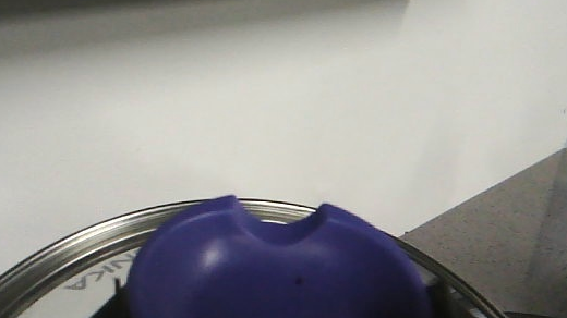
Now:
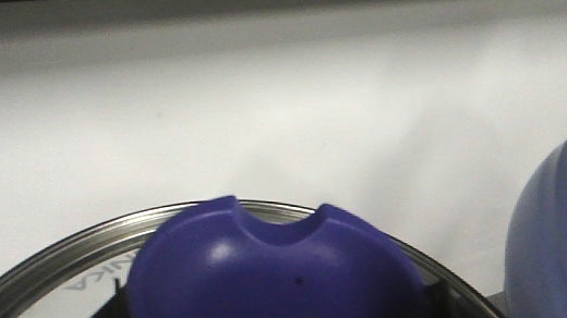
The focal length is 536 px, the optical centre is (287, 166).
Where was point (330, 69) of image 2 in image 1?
[133, 69]
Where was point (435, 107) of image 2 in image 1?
[250, 101]
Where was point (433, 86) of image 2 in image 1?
[245, 81]
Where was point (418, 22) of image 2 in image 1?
[220, 18]
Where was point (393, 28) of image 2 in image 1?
[195, 26]
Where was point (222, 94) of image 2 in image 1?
[8, 104]
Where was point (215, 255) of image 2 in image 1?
moved
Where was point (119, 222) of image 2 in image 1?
moved
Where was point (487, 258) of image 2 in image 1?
hidden
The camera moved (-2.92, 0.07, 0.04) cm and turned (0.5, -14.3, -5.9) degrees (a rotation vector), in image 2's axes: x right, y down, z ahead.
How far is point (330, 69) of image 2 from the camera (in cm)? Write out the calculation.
In image 1: (133, 69)
Lens distortion: small
With the camera's turn undone = (133, 69) rotated by (-0.5, 14.3, 5.9) degrees = (281, 69)
Disparity in x = 281 - 330 = -49 px
Pixels from centre = 281 - 287 = -6 px
Depth = (focal length * move right - pixels from centre * move ahead) / disparity = (536 * (-2.92) - (-6) * 0.04) / (-49) = (-1565.12 - (-0.24)) / (-49) = -1564.88 / (-49) = 31.9 cm
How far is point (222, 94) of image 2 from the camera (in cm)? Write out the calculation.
In image 1: (8, 104)
Lens distortion: small
With the camera's turn undone = (8, 104) rotated by (-0.5, 14.3, 5.9) degrees = (168, 95)
Disparity in x = 168 - 222 = -54 px
Pixels from centre = 168 - 287 = -119 px
Depth = (focal length * move right - pixels from centre * move ahead) / disparity = (536 * (-2.92) - (-119) * 0.04) / (-54) = (-1565.12 - (-4.76)) / (-54) = -1560.36 / (-54) = 28.9 cm
